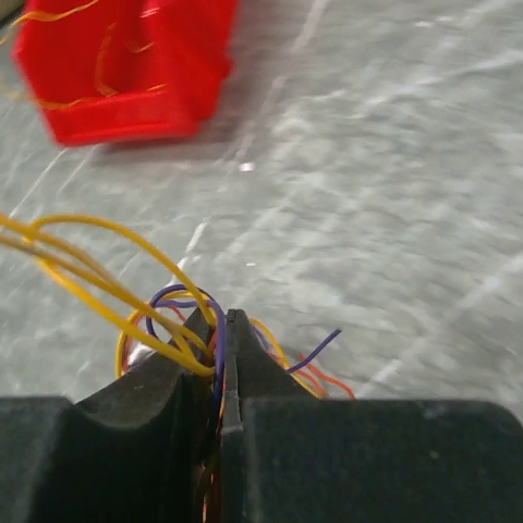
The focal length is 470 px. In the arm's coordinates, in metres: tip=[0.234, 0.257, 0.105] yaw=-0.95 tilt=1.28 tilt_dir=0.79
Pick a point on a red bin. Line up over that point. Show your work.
Red bin: at (124, 64)
Where the gripper would land: (325, 359)
Error right in the picture ≈ -0.138 m
Error up in the picture ≈ 0.230 m
Picture right, in the arm's axes = (cos(yaw), sin(yaw)) = (cos(-0.95), sin(-0.95)) = (0.582, -0.813)
Picture up, in the arm's axes = (-sin(yaw), cos(yaw)) = (0.813, 0.582)
Move = error right × picture right + error up × picture up = -0.138 × (0.582, -0.813) + 0.230 × (0.813, 0.582) = (0.107, 0.246) m
New position = tip + move = (0.234, 0.257) + (0.107, 0.246) = (0.341, 0.503) m
Length of the move = √(0.107² + 0.246²) = 0.268 m
Lined up already (within 0.02 m)? 0.268 ≥ 0.02, so no
